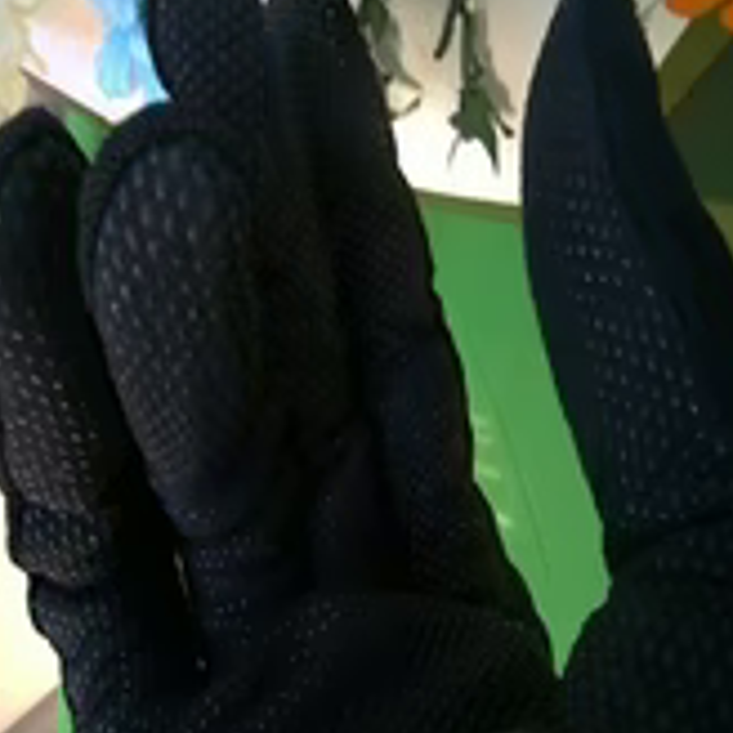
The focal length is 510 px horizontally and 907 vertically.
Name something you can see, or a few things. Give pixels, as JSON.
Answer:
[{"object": "leafy green stem", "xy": [476, 91]}, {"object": "blue flower", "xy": [118, 15]}]

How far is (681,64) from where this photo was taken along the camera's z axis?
13.0cm

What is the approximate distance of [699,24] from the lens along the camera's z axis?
11.7 cm

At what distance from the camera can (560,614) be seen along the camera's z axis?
706mm

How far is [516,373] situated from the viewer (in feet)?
2.323

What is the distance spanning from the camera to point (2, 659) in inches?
101.15

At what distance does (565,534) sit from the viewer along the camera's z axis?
27.55 inches

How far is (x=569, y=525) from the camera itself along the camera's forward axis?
69.8 cm

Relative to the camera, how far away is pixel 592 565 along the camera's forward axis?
27.64 inches
